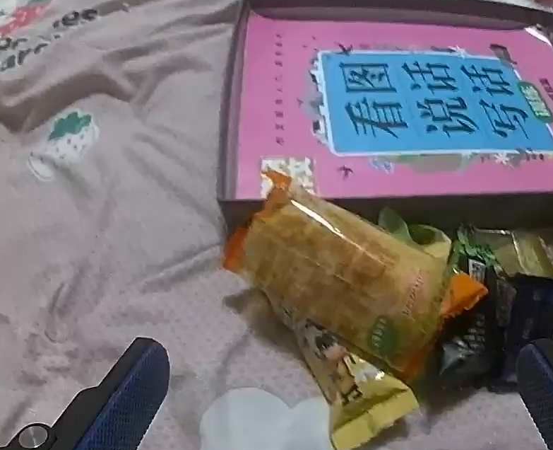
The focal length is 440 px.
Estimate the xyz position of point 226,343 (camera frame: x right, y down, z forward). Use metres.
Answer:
(-0.024, 0.054, 0.196)

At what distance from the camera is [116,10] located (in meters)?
0.360

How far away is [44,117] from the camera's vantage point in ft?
0.993

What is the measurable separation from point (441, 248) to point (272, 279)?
8.2cm

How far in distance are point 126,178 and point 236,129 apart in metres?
0.075

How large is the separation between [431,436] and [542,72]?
1.019ft

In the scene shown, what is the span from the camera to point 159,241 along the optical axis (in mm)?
225

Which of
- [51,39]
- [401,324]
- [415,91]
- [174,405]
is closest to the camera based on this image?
[401,324]

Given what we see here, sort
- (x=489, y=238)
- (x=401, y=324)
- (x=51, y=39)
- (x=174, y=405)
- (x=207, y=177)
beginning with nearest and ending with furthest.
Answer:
1. (x=401, y=324)
2. (x=174, y=405)
3. (x=489, y=238)
4. (x=207, y=177)
5. (x=51, y=39)

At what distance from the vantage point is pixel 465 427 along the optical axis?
0.555 feet

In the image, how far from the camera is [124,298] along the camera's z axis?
0.208 m

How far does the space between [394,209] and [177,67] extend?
0.205 m

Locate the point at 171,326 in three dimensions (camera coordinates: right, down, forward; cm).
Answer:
(-5.1, 4.8, 20.0)

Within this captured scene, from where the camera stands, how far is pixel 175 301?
8.20 inches

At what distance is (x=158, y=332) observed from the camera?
0.199 meters

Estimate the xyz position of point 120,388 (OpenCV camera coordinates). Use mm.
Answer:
(-35, 35, 88)

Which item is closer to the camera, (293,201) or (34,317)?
(293,201)

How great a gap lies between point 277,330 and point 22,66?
306 millimetres

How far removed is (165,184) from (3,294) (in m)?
0.118

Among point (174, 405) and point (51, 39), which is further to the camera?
point (51, 39)

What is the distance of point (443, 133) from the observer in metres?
0.267

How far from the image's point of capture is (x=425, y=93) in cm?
29.1

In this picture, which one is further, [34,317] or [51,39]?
[51,39]
